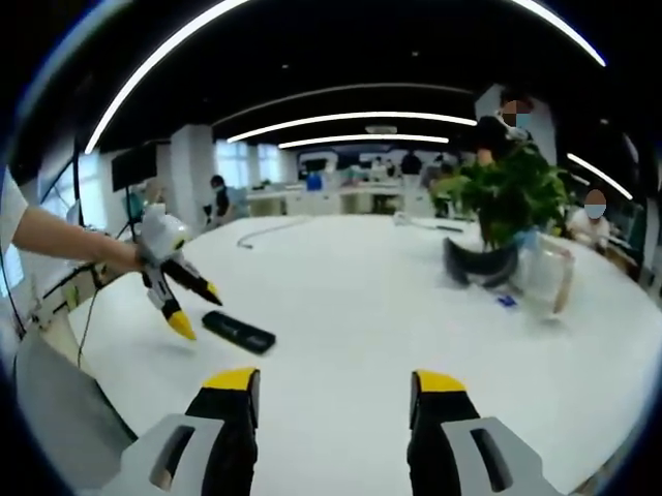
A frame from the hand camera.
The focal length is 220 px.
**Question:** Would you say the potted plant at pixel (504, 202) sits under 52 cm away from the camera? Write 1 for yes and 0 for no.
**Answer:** 1

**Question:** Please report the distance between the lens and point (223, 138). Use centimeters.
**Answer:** 406.6

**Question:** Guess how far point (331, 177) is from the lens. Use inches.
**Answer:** 125.8

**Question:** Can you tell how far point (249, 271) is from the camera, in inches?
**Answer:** 21.0

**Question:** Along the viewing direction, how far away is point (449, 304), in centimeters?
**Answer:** 34.8

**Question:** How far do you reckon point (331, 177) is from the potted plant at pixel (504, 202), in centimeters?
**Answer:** 314.2

